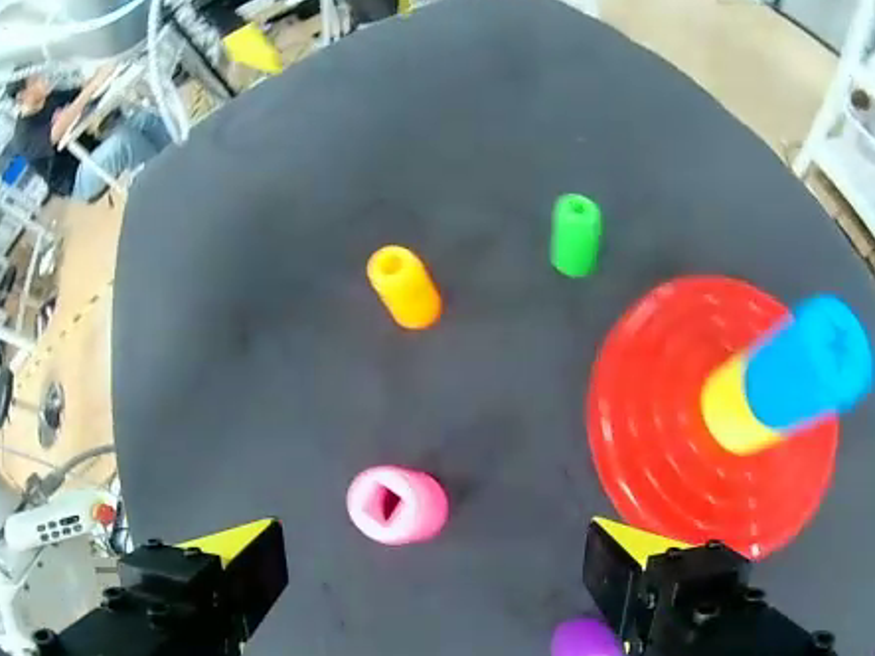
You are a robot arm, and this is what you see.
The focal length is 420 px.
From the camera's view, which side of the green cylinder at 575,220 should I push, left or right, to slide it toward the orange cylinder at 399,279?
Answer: right
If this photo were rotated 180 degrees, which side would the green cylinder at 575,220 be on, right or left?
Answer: left
